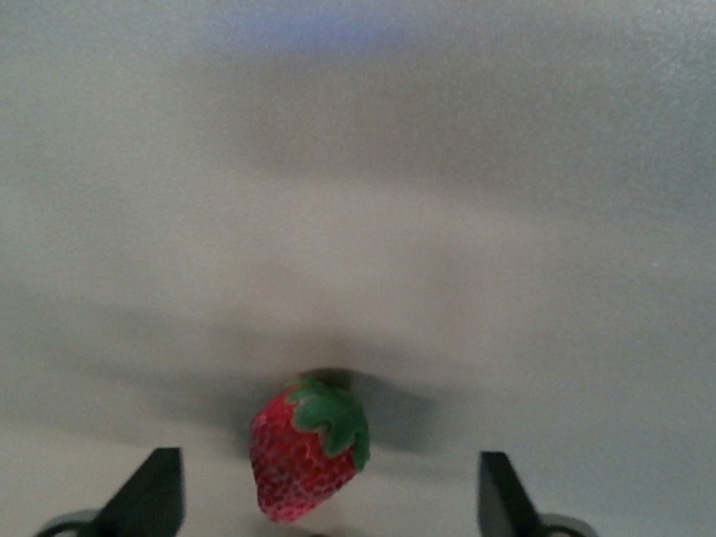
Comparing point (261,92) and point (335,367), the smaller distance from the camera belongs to point (261,92).
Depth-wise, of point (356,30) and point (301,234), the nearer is point (356,30).
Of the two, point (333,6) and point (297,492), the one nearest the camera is point (333,6).
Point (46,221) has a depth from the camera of 0.144 m.
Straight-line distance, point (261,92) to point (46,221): 0.068 m.
